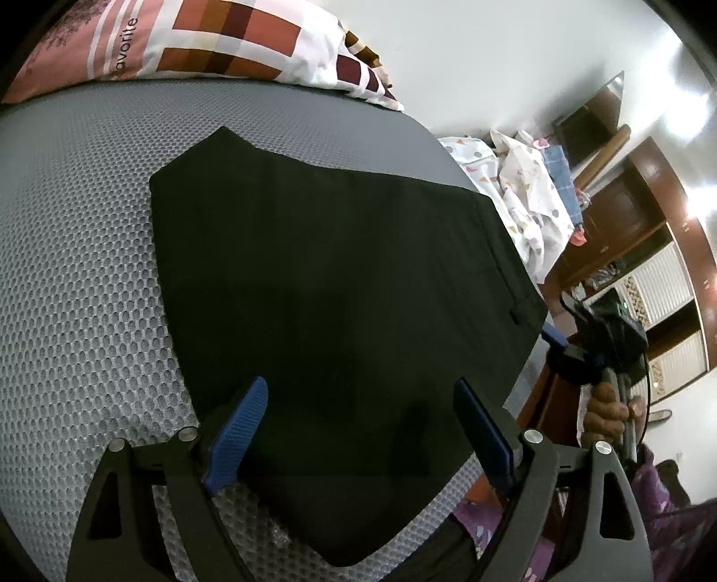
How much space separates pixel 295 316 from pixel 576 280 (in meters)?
3.688

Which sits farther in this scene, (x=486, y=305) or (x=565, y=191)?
(x=565, y=191)

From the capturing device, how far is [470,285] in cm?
21.1

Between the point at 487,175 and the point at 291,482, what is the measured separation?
2.991 feet

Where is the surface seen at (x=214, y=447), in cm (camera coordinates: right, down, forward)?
(-4.1, 4.1, 6.3)

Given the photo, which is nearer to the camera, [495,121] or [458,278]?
[458,278]

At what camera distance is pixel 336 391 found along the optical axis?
13.4 cm

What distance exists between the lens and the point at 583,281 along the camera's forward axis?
259.6 cm

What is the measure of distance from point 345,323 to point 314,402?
0.150 ft

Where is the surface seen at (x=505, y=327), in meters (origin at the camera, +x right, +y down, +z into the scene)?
(0.126, 0.021, 0.213)

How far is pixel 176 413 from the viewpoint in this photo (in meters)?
0.094

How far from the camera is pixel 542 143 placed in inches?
31.88

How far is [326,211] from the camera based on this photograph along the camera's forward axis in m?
0.176

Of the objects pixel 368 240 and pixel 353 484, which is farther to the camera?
pixel 368 240

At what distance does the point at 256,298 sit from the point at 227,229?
0.148ft

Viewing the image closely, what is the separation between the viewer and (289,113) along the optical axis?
0.257 meters

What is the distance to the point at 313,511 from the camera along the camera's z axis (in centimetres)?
10.0

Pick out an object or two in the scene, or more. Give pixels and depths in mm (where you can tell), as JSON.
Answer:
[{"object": "black pants", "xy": [332, 291], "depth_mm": 154}, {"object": "patterned pillow", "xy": [202, 45]}, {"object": "grey mesh mattress", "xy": [76, 278]}]
